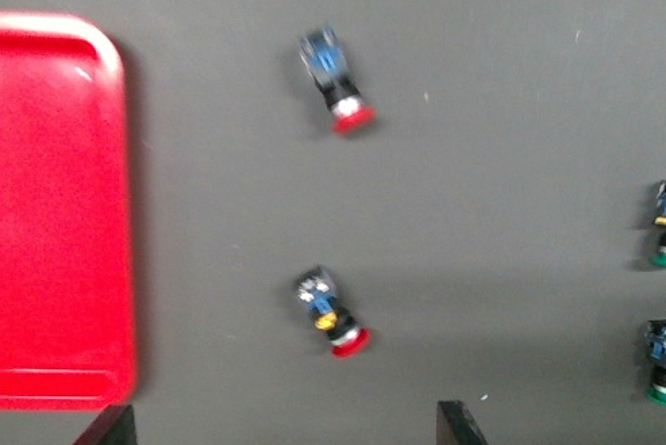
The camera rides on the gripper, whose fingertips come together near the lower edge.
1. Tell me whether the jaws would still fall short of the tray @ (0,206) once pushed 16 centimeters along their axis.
Yes.
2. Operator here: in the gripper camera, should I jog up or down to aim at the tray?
Up.
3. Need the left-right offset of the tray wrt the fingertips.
Left: 26.9 centimeters.
